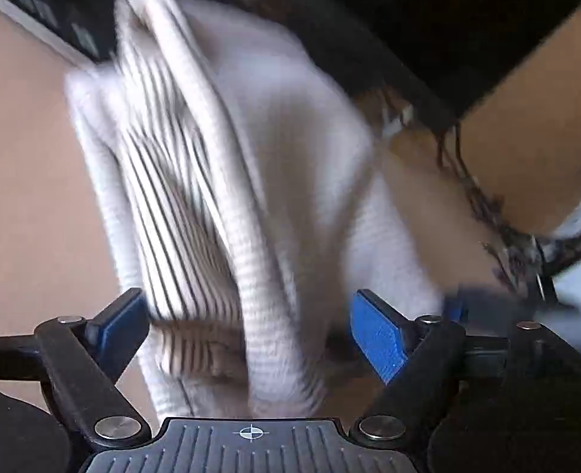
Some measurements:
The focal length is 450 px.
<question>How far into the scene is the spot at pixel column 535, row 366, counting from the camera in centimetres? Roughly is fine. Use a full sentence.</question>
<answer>Looking through the camera, the spot at pixel column 535, row 366 is about 9 centimetres away.</answer>
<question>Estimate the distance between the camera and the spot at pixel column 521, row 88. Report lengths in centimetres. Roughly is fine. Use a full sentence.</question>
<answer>The camera is separated from the spot at pixel column 521, row 88 by 48 centimetres.</answer>
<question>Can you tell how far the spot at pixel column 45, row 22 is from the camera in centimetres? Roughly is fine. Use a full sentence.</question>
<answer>Measured from the camera, the spot at pixel column 45, row 22 is 21 centimetres away.</answer>
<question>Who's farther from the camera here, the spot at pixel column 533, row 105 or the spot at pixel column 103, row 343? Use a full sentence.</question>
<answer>Between the spot at pixel column 533, row 105 and the spot at pixel column 103, row 343, the object deeper in the scene is the spot at pixel column 533, row 105.</answer>
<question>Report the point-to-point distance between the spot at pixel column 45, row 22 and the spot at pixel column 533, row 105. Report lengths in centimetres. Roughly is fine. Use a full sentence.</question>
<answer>The distance from the spot at pixel column 45, row 22 to the spot at pixel column 533, row 105 is 52 centimetres.</answer>
